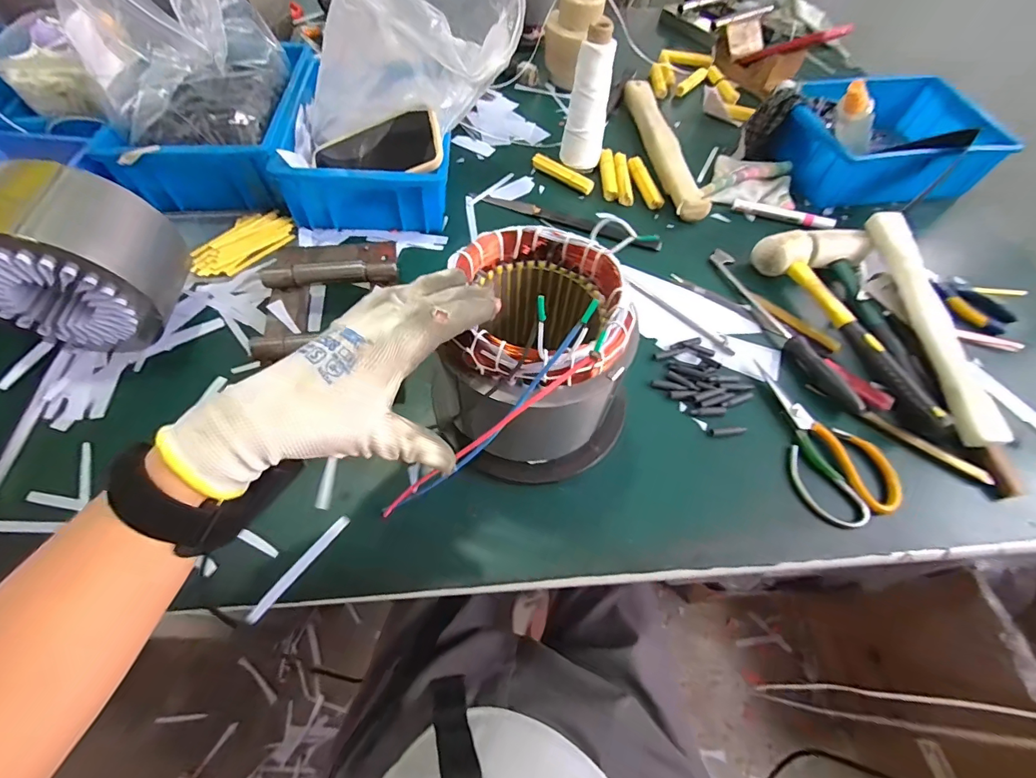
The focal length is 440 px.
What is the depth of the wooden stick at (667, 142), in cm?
69.4
